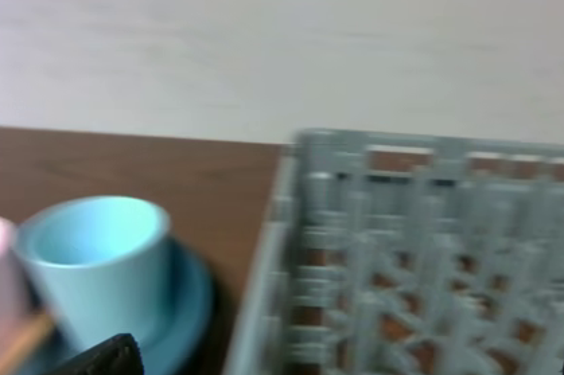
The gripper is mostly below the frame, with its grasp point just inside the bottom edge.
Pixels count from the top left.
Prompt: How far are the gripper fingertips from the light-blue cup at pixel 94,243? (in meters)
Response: 0.256

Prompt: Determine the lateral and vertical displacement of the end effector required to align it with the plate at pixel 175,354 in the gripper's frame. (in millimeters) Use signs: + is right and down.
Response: -106, 124

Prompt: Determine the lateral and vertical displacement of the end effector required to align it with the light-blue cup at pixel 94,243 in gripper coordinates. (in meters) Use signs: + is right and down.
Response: -0.167, 0.069

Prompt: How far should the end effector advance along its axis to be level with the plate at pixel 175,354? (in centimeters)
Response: 13.8

